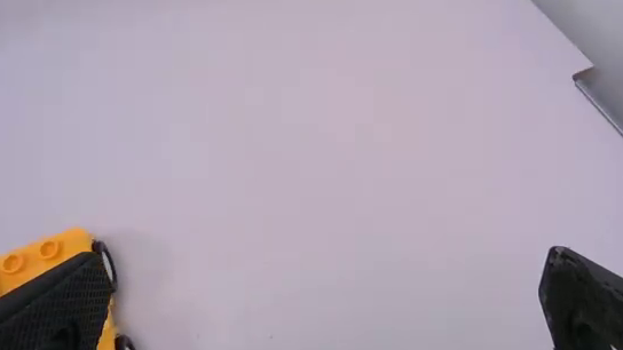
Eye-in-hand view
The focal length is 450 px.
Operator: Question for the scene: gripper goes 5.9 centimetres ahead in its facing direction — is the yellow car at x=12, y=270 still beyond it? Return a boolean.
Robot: True
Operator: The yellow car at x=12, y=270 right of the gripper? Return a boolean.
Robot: False
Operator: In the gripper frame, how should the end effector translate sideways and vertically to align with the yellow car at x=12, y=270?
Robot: Left 14.5 centimetres, down 8.6 centimetres
